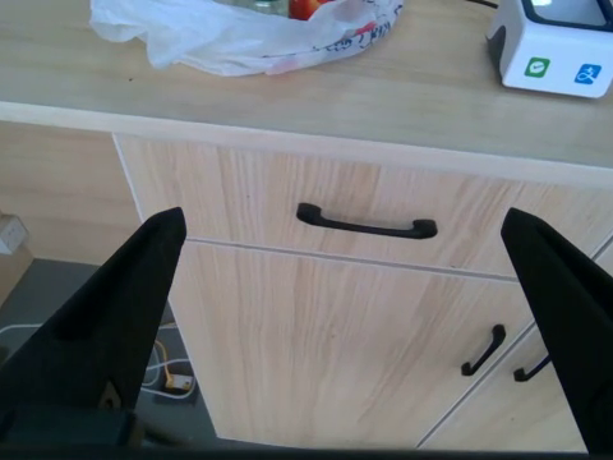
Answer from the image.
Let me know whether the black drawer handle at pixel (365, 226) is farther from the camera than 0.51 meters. No
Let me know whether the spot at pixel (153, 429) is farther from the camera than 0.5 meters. Yes
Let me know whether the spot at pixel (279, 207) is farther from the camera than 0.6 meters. No
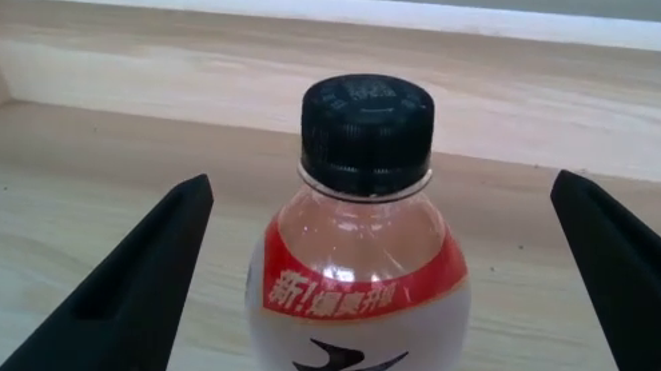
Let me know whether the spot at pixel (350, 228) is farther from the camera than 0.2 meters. No
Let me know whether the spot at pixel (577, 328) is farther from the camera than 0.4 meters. No
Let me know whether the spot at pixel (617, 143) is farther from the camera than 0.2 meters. Yes
